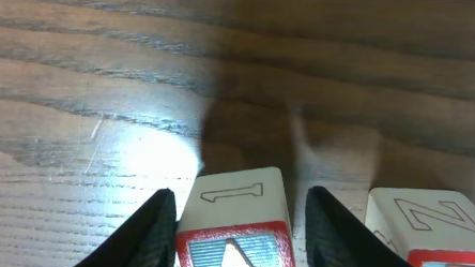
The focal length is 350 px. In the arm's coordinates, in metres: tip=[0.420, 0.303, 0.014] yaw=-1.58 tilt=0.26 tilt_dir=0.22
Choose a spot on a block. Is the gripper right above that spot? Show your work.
Block: pixel (233, 235)
Where the gripper would land: (235, 214)
Error right in the image ≈ 0.000 m
Error up in the image ≈ 0.001 m
Image right, in the arm's axes = (cos(yaw), sin(yaw)) = (cos(-1.58), sin(-1.58)) = (-0.009, -1.000)
Image up, in the arm's axes = (-sin(yaw), cos(yaw)) = (1.000, -0.009)
Move = error right * image right + error up * image up = 0.000 * (-0.009, -1.000) + 0.001 * (1.000, -0.009) = (0.001, 0.000) m
Target = tip + move = (0.420, 0.303) + (0.001, 0.000) = (0.421, 0.303) m
Length of the move = sqrt(0.001^2 + 0.000^2) = 0.001 m
Lined up (within 0.02 m)? 0.001 < 0.02, so yes
